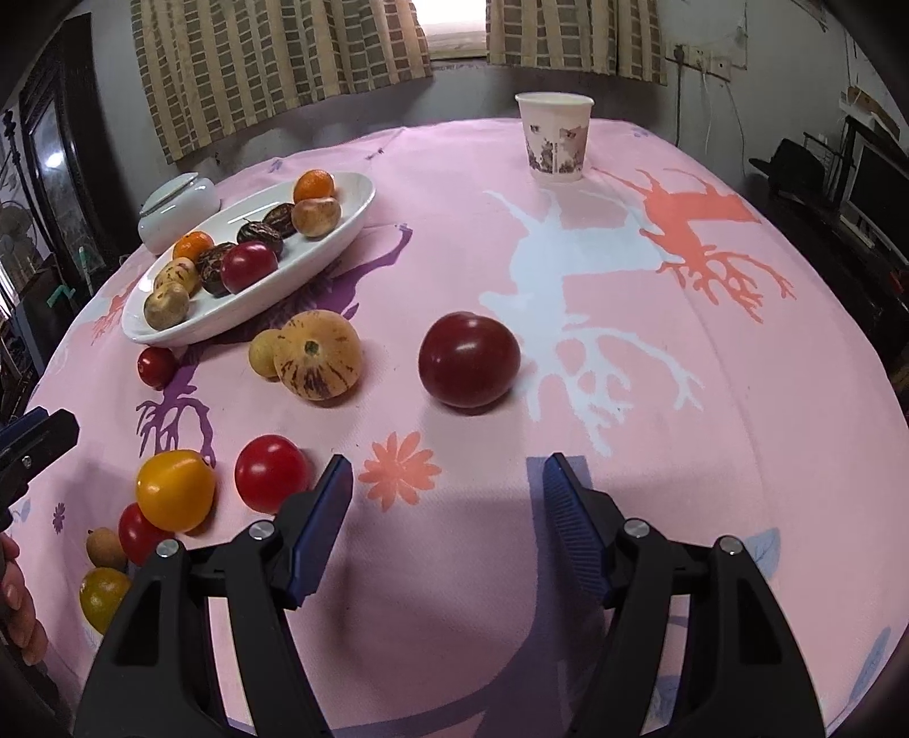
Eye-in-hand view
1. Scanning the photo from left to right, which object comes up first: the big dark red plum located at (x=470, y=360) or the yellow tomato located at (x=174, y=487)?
the yellow tomato
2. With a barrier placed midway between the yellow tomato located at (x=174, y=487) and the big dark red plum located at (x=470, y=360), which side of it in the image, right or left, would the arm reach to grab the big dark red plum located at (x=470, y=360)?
right
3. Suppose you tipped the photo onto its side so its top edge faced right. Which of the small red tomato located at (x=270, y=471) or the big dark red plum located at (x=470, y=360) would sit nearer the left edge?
the small red tomato
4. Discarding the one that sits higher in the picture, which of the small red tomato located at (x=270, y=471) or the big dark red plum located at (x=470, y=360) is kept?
the small red tomato
